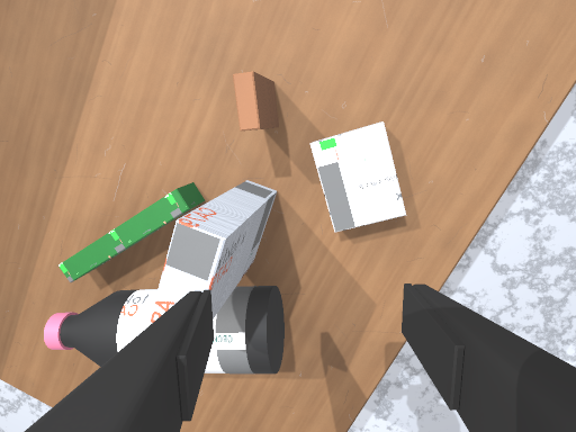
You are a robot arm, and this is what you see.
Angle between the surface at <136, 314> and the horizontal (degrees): 49
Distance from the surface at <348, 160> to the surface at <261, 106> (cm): 7.0
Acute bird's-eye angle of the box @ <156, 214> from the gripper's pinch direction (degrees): 31
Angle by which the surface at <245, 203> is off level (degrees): 90
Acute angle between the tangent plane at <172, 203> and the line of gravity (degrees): 90
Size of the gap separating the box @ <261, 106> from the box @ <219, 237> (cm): 4.1
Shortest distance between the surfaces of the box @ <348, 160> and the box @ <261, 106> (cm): 2.7
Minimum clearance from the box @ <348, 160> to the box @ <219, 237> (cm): 3.7
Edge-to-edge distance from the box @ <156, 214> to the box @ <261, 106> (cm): 7.0
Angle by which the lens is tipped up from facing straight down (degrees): 16
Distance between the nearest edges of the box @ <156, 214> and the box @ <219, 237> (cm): 2.8
